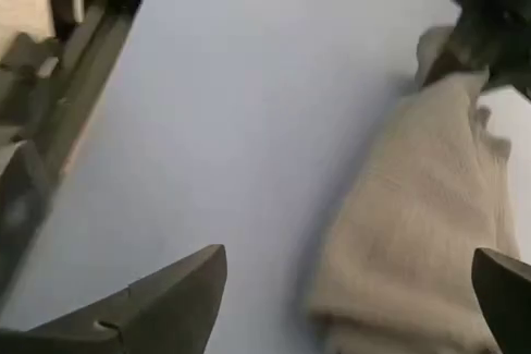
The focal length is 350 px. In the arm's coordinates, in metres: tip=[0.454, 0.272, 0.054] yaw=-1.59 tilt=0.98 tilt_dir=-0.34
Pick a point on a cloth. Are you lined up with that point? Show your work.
Cloth: pixel (436, 207)
Spot straight below the gripper: (279, 303)
Offset right in the image: about 0.069 m
Offset up in the image: about 0.048 m
Image right, in the arm's axes = (cos(yaw), sin(yaw)) = (cos(-1.59), sin(-1.59)) = (-0.019, -1.000)
Image up, in the arm's axes = (-sin(yaw), cos(yaw)) = (1.000, -0.019)
Move = offset right * image right + offset up * image up = 0.069 * (-0.019, -1.000) + 0.048 * (1.000, -0.019) = (0.047, -0.070) m
Target = tip + move = (0.454, 0.272) + (0.047, -0.070) = (0.501, 0.202) m
Length of the move = sqrt(0.047^2 + (-0.070)^2) = 0.084 m
Lined up (within 0.02 m)? 0.084 >= 0.02, so no
